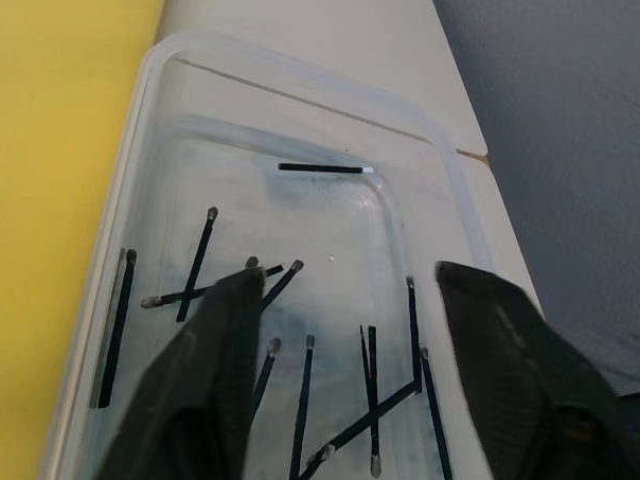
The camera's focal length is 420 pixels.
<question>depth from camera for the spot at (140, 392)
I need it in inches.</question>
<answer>2.6</answer>
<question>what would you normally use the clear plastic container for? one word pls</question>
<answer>Storage</answer>
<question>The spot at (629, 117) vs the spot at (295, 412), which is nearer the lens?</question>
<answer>spot at (295, 412)</answer>
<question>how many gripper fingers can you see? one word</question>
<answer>Two</answer>
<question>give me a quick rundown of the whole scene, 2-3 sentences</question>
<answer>A clear plastic container holds a scattering of thin black sticks that look like matches, most with greyish or brownish tips and one with a white tip. It sits on a pale surface, with a yellow area on the left and a dark grey area on the right. Two dark gripper fingers reach in from the bottom of the view.</answer>
